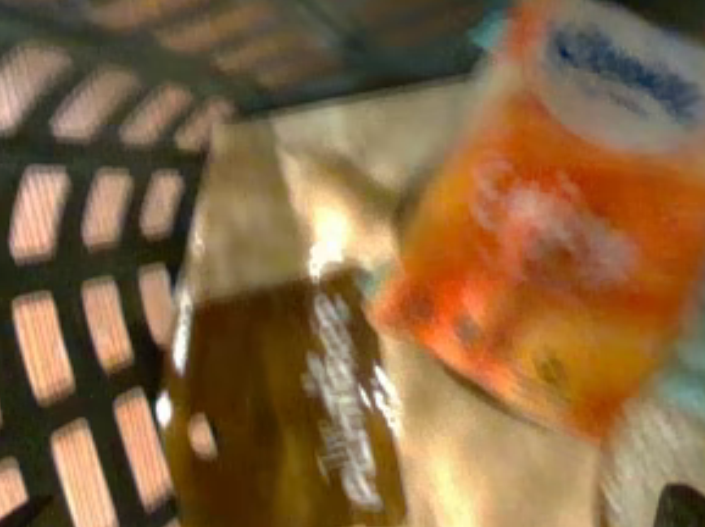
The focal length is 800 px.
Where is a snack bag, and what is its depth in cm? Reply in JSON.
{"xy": [579, 206], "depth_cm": 14.2}
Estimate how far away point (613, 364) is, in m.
0.143
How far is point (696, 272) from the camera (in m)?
0.141
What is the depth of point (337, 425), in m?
0.207
